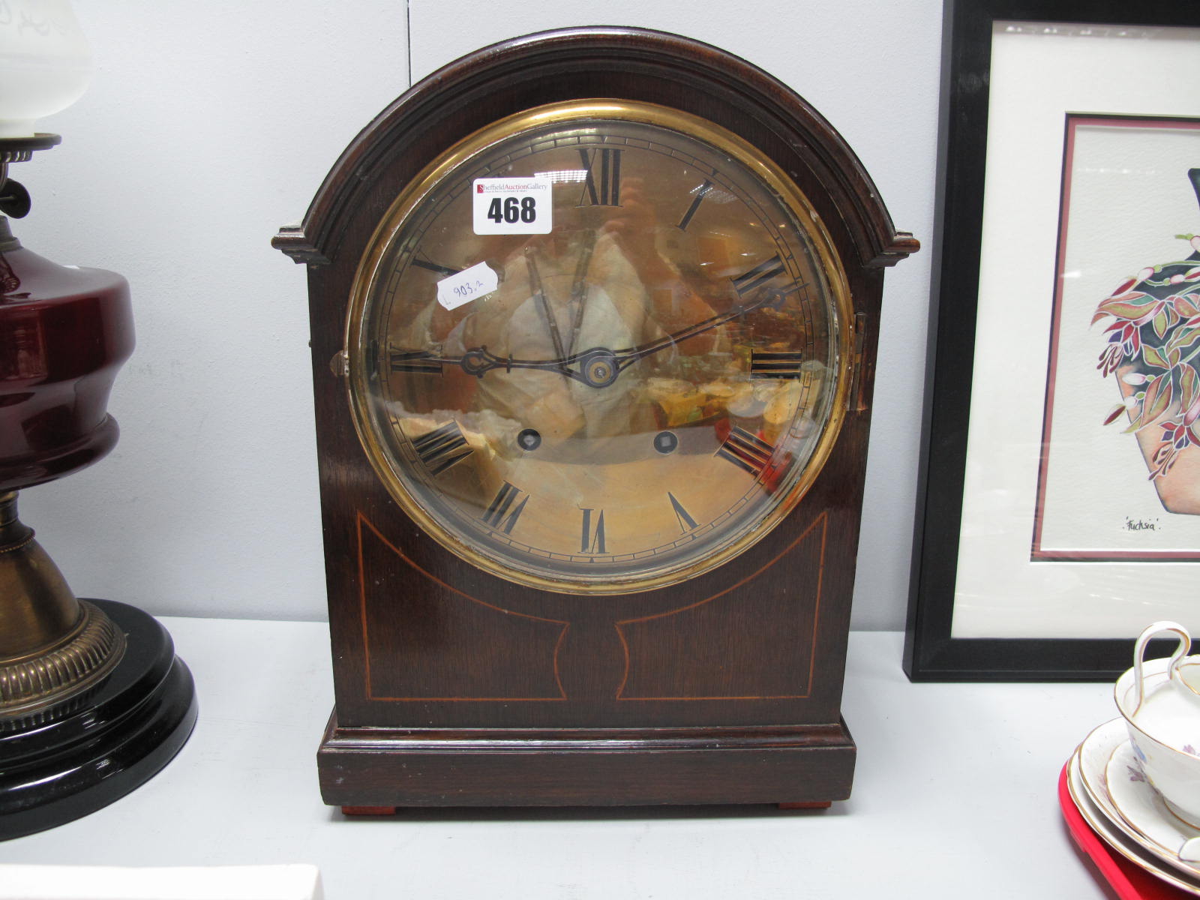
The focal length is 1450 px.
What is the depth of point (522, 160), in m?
0.670
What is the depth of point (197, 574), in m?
0.945
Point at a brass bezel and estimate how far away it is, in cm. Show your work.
Location: (563, 118)
Endpoints: (351, 402), (837, 255)
Apparent size = sqrt((837 - 351)**2 + (402 - 255)**2) = 508 px
Real size ~ 23.9 cm
Distance = focal length * real size / apparent size = 1450 * 23.9 / 508 = 68.2 cm
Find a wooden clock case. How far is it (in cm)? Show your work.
Location: (586, 658)
Endpoints: (580, 802), (592, 28)
Apparent size = sqrt((592 - 580)**2 + (802 - 28)**2) = 774 px
Real size ~ 39.1 cm
Distance = focal length * real size / apparent size = 1450 * 39.1 / 774 = 73.2 cm
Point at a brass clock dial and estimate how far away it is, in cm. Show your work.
Location: (603, 349)
Endpoints: (365, 447), (833, 256)
Apparent size = sqrt((833 - 365)**2 + (447 - 256)**2) = 505 px
Real size ~ 24.0 cm
Distance = focal length * real size / apparent size = 1450 * 24.0 / 505 = 68.9 cm
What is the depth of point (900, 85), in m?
0.829
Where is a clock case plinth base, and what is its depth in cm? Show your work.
Location: (583, 767)
Endpoints: (317, 767), (853, 763)
Apparent size = sqrt((853 - 317)**2 + (767 - 763)**2) = 536 px
Real size ~ 27.4 cm
Distance = focal length * real size / apparent size = 1450 * 27.4 / 536 = 74.1 cm
